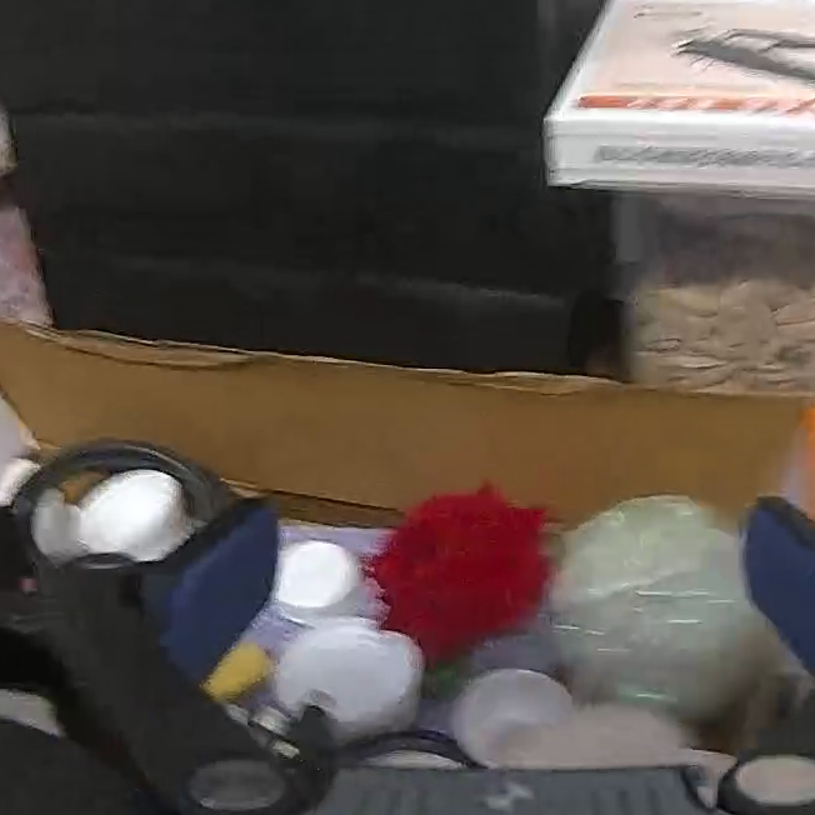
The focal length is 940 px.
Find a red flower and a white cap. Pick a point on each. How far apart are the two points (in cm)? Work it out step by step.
Red flower: at (469, 569), depth ≈ 25.2 cm
White cap: at (350, 681), depth ≈ 23.6 cm
Offset across the image ≈ 4.3 cm
Depth offset = 25.2 - 23.6 = 1.6 cm
Total distance = √(offset across the image² + depth offset²) = √(4.3² + 1.6²) = 4.6 cm
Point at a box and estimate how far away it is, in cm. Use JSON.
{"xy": [419, 425], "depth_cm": 29.0}
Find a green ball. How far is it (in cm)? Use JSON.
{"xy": [656, 613], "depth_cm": 22.2}
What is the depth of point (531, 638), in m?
0.249
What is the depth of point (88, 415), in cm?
32.9
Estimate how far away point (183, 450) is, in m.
0.323
